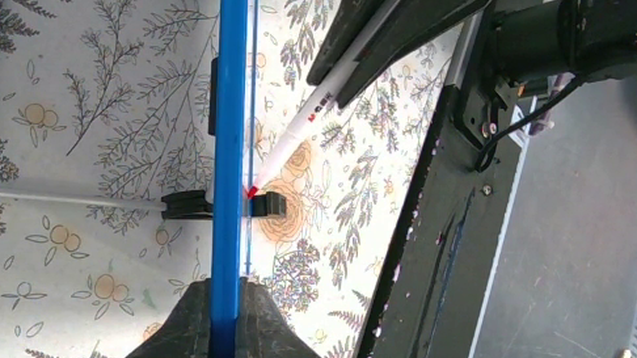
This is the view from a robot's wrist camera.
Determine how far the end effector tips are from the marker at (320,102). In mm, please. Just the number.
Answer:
124
